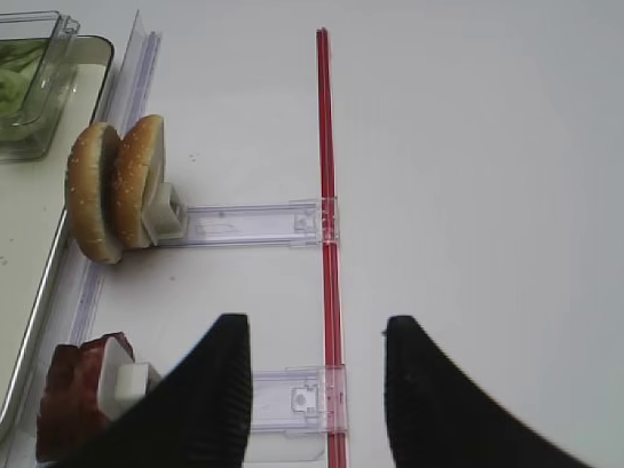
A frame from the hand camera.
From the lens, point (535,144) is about 349mm away.
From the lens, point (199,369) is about 95mm away.
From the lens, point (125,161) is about 287mm away.
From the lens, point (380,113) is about 372mm away.
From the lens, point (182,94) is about 394mm away.
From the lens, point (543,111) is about 364mm away.
